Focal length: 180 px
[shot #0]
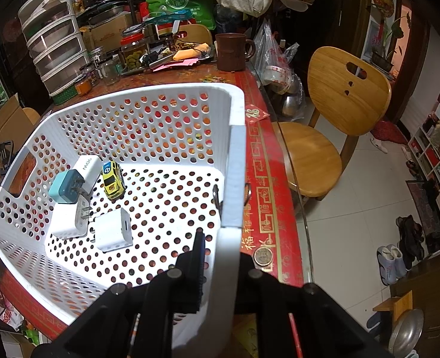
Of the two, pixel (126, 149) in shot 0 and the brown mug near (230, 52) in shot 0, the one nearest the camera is pixel (126, 149) in shot 0.
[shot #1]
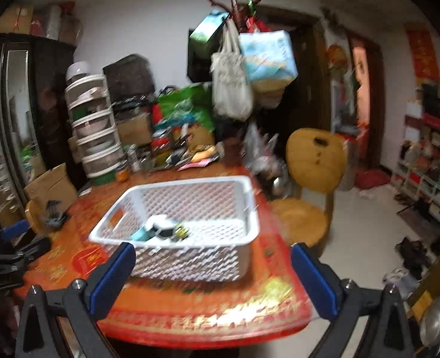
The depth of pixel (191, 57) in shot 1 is 953 millimetres.
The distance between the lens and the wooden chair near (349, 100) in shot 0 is 592 millimetres.
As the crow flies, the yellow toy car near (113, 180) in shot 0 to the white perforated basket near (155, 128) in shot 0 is 91 millimetres.
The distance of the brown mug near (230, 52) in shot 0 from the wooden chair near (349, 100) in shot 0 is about 542 millimetres.
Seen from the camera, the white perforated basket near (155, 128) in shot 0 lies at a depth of 213 millimetres.
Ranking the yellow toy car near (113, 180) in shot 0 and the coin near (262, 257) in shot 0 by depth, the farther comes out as the yellow toy car.
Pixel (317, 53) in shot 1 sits 1523 millimetres from the camera.
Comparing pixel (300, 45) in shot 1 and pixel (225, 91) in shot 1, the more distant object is pixel (300, 45) in shot 1.
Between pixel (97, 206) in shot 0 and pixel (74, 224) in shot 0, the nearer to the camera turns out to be pixel (74, 224) in shot 0.
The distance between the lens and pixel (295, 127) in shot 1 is 1218 millimetres.
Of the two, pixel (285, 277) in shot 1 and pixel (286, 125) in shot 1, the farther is pixel (286, 125) in shot 1.
